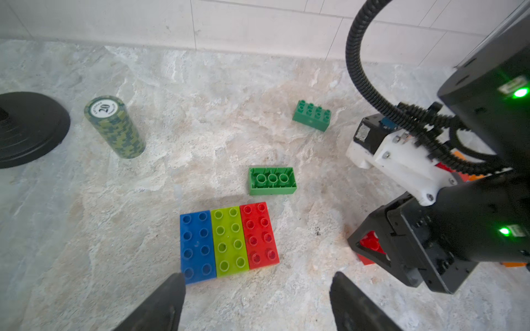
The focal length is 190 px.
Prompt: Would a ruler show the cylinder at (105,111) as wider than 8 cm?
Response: No.

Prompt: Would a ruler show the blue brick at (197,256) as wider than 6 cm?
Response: No.

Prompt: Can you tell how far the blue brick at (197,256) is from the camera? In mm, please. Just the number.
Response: 176

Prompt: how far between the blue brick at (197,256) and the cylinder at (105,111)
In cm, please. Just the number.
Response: 18.0

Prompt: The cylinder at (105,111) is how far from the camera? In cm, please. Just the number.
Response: 20.5

